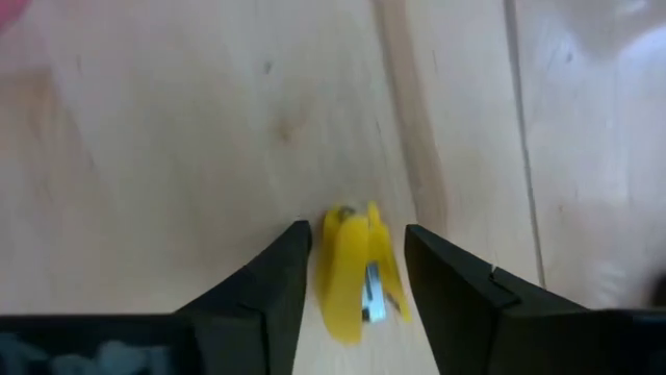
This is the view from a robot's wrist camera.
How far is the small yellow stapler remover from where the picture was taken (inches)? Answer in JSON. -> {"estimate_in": 3.7}
